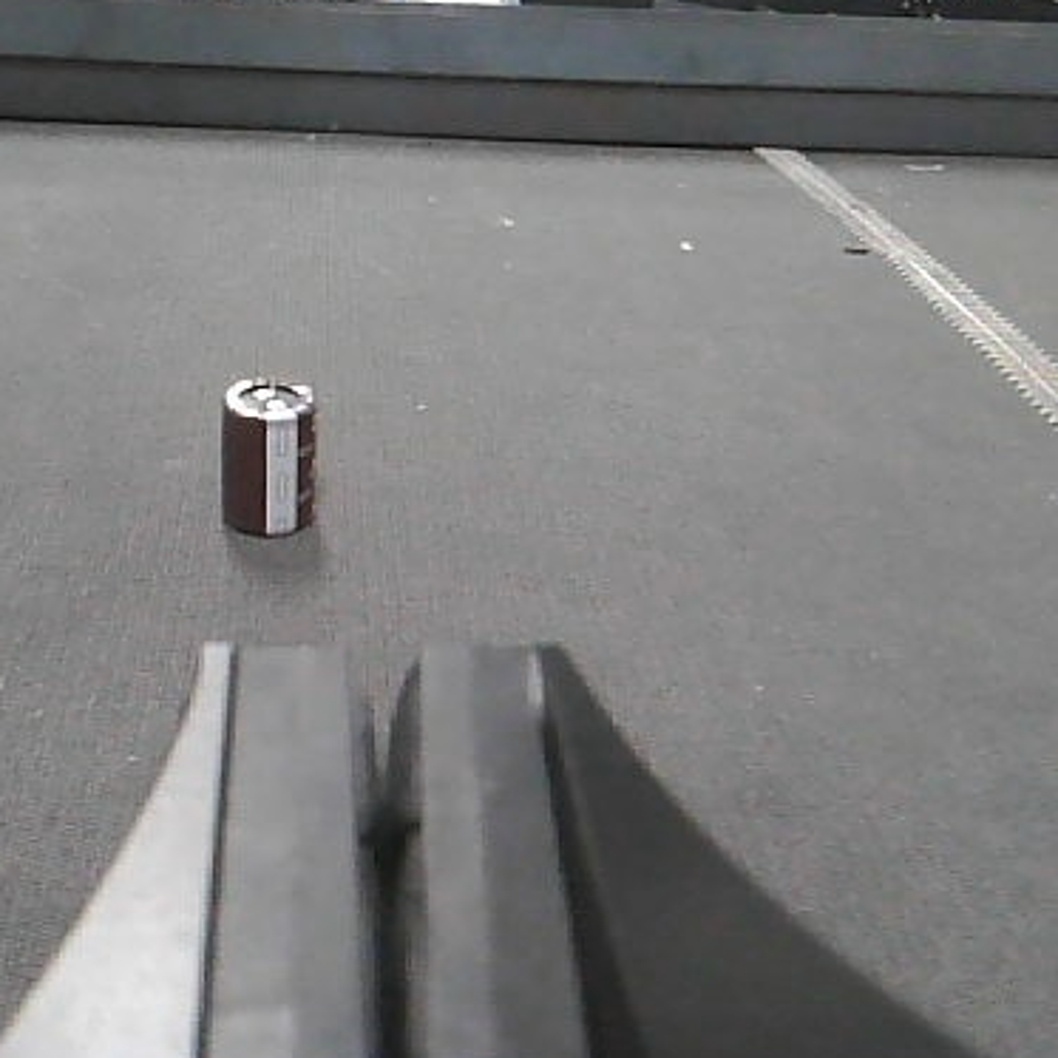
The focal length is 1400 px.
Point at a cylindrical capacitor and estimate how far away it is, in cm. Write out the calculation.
Location: (265, 426)
Edge pixels: (268, 381), (268, 534)
Size in pixels = 534 - 381 = 153 px
True size ≈ 4.7 cm
Depth = focal length × true size / size in pixels = 1400 × 4.7 / 153 = 43.0 cm
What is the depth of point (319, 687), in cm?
10.4
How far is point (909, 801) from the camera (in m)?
0.34
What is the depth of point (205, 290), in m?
0.63
